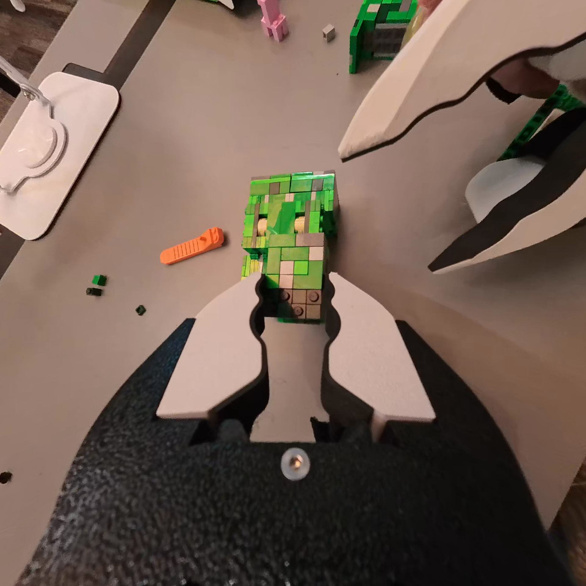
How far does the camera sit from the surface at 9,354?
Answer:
11.3 in
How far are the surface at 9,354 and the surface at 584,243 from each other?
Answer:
22.0 in
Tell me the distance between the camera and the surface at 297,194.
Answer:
7.1 in
